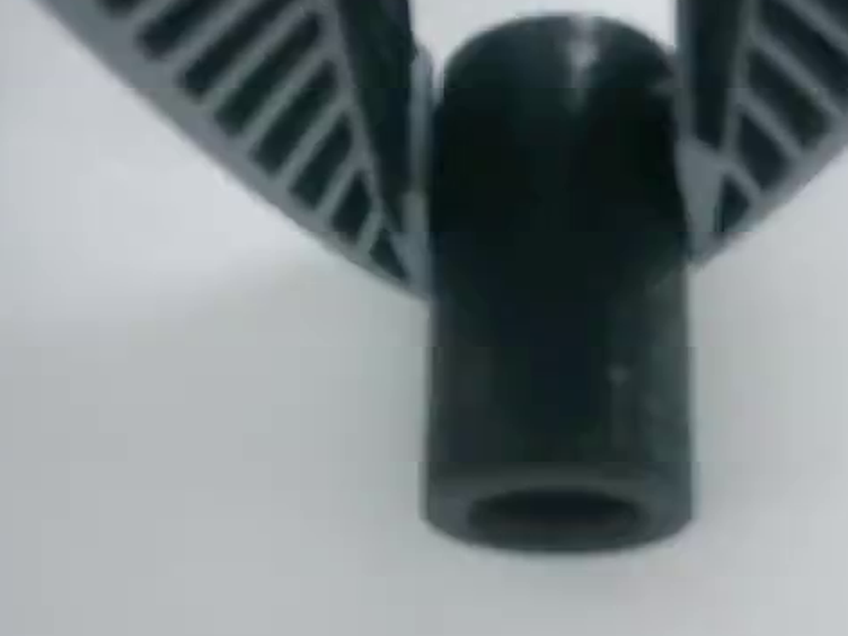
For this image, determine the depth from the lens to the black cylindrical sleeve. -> It's 3.2 inches away.
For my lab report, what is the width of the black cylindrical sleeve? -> It measures about 1.1 inches.
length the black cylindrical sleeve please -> About 2.4 inches.
